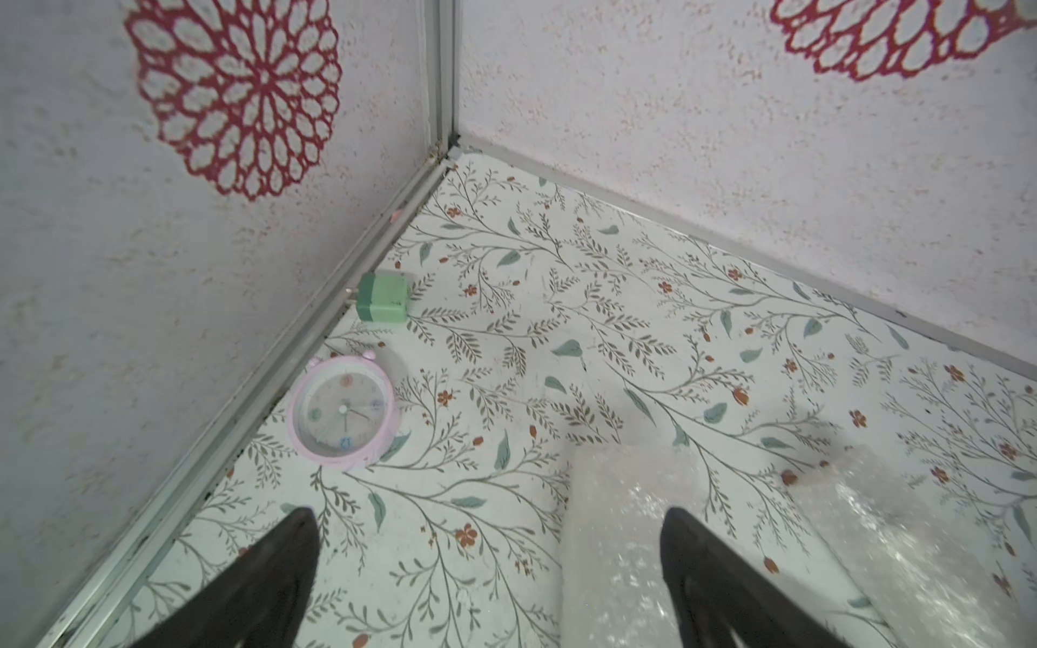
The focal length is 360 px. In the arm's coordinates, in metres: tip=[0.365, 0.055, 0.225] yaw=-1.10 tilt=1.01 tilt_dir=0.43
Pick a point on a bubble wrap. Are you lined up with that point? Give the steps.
Bubble wrap: at (923, 603)
Where the gripper would land if lowered vertically: (473, 544)
Gap right in the picture ≈ 0.307 m
Gap up in the picture ≈ -0.033 m
Picture right, in the arm's axes = (cos(yaw), sin(yaw)) = (cos(-1.10), sin(-1.10)) = (0.454, -0.891)
Picture up, in the arm's axes = (-sin(yaw), cos(yaw)) = (0.891, 0.454)
Move = gap right * picture right + gap up * picture up = 0.307 * (0.454, -0.891) + (-0.033) * (0.891, 0.454) = (0.110, -0.289) m
New position = tip + move = (0.365, 0.055) + (0.110, -0.289) = (0.475, -0.234) m
Length of the move = sqrt(0.110^2 + (-0.289)^2) = 0.309 m
Lined up (within 0.02 m)? 0.309 >= 0.02, so no
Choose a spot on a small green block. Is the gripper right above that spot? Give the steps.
Small green block: at (383, 298)
Where the gripper would land if lowered vertically: (473, 544)
Gap right in the picture ≈ -0.091 m
Gap up in the picture ≈ 0.190 m
Picture right, in the arm's axes = (cos(yaw), sin(yaw)) = (cos(-1.10), sin(-1.10)) = (0.454, -0.891)
Picture up, in the arm's axes = (-sin(yaw), cos(yaw)) = (0.891, 0.454)
Move = gap right * picture right + gap up * picture up = -0.091 * (0.454, -0.891) + 0.190 * (0.891, 0.454) = (0.128, 0.167) m
New position = tip + move = (0.365, 0.055) + (0.128, 0.167) = (0.493, 0.222) m
Length of the move = sqrt(0.128^2 + 0.167^2) = 0.210 m
Lined up (within 0.02 m)? 0.210 >= 0.02, so no
